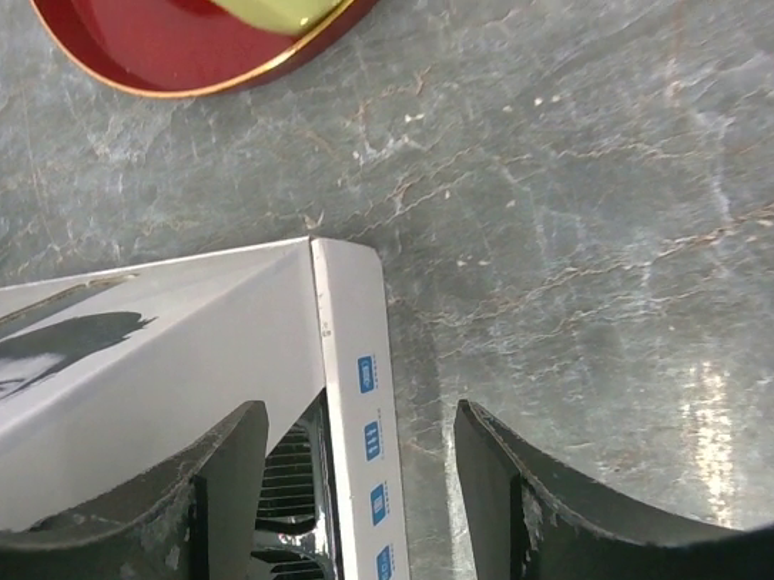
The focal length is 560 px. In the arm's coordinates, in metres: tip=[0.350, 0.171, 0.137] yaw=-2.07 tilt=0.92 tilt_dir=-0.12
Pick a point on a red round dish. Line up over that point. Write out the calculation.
Red round dish: pixel (150, 44)
Where the gripper would land: (478, 375)
Error right in the image ≈ -0.191 m
Error up in the image ≈ 0.187 m
Image right, in the arm's axes = (cos(yaw), sin(yaw)) = (cos(-2.07), sin(-2.07)) = (-0.479, -0.878)
Image up, in the arm's axes = (-sin(yaw), cos(yaw)) = (0.878, -0.479)
Move = error right * image right + error up * image up = -0.191 * (-0.479, -0.878) + 0.187 * (0.878, -0.479) = (0.256, 0.078) m
Goal = tip + move = (0.350, 0.171) + (0.256, 0.078) = (0.606, 0.249) m
Distance to move = sqrt(0.256^2 + 0.078^2) = 0.268 m
Lined up before the move (within 0.02 m)? 0.268 >= 0.02, so no
